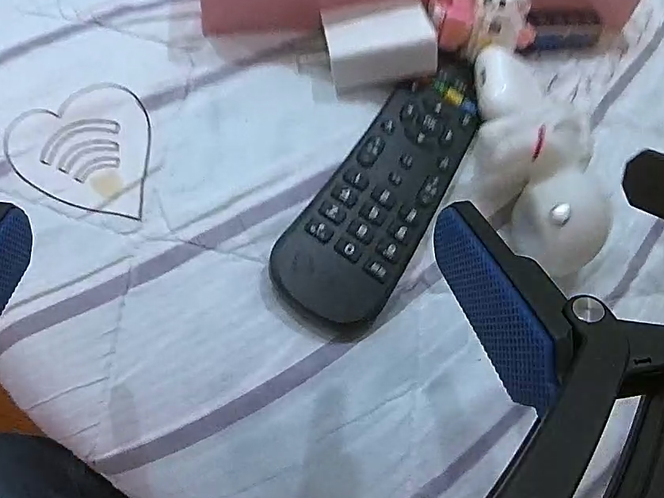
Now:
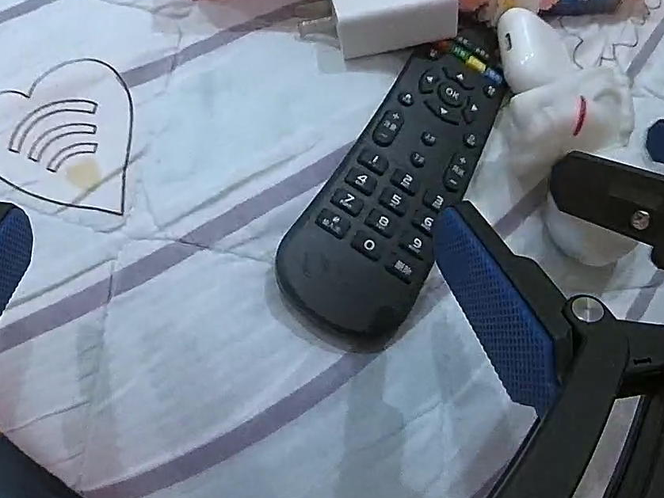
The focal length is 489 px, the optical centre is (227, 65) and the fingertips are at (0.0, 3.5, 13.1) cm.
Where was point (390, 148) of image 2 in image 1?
[371, 168]
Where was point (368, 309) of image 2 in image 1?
[348, 305]
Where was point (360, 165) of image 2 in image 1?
[345, 182]
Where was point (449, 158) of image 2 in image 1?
[423, 179]
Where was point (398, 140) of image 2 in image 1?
[378, 162]
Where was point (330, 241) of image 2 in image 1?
[316, 246]
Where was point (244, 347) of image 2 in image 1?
[240, 334]
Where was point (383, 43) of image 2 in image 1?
[371, 77]
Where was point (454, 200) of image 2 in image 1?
[430, 211]
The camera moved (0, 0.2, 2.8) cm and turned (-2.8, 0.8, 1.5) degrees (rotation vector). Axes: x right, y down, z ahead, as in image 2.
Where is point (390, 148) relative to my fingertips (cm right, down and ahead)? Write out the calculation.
Same point in image 1: (371, 168)
Lens distortion: small
Corrected for the turn = (371, 168) rotated by (2.8, -0.8, -1.5) degrees = (365, 139)
Disparity in x = 365 - 390 = -25 px
Pixels from centre = 365 - 227 = 138 px
Depth = (focal length * move right - pixels from centre * move ahead) / disparity = (489 * 0 - 138 * 2.8) / (-25) = (0 - 386.4) / (-25) = -386.4 / (-25) = 15.5 cm
Right of the camera ~ 5.4 cm
Down from the camera ~ 2.8 cm
Offset = (right, down, depth) - fingertips = (5.4, 2.8, 15.5) - (0.0, 3.5, 13.1) = (5.4, -0.7, 2.4) cm
Would closing now pinch that exact spot? no
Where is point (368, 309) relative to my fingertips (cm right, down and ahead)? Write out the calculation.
Same point in image 1: (348, 305)
Lens distortion: large, but it mostly cancels out here
Corrected for the turn = (348, 305) rotated by (2.8, -0.8, -1.5) degrees = (344, 272)
Disparity in y = 272 - 309 = -37 px
Pixels from centre = 272 - 65 = 207 px
Depth = (focal length * move down - pixels from centre * move ahead) / disparity = (489 * 0.2 - 207 * 2.8) / (-37) = (97.8 - 579.6) / (-37) = -481.8 / (-37) = 13.0 cm
Right of the camera ~ 4.3 cm
Down from the camera ~ 7.4 cm
Offset = (right, down, depth) - fingertips = (4.3, 7.4, 13.0) - (0.0, 3.5, 13.1) = (4.3, 3.9, -0.1) cm
Would closing now pinch that exact spot? no
